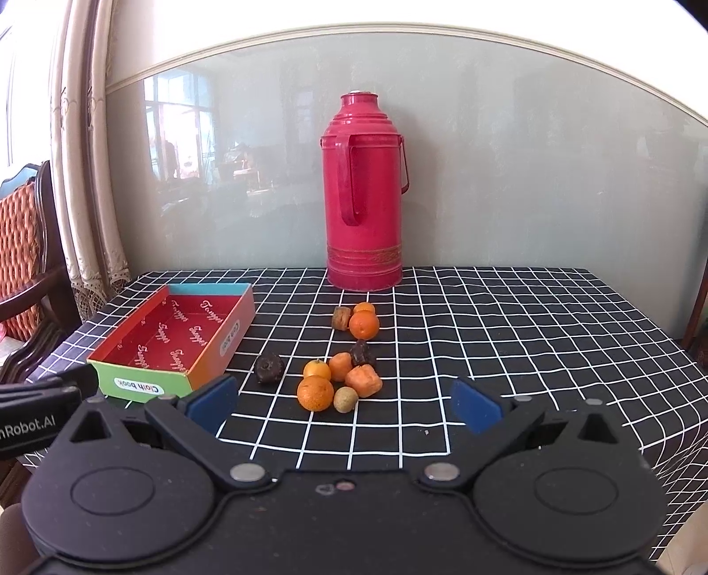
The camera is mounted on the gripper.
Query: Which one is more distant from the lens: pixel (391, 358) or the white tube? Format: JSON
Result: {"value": null}
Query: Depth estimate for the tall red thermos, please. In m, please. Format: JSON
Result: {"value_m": 0.533}
